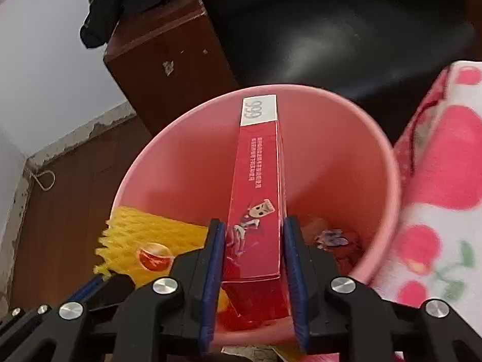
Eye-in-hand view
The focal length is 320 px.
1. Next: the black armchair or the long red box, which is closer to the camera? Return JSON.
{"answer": "long red box"}
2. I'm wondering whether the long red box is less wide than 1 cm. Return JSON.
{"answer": false}
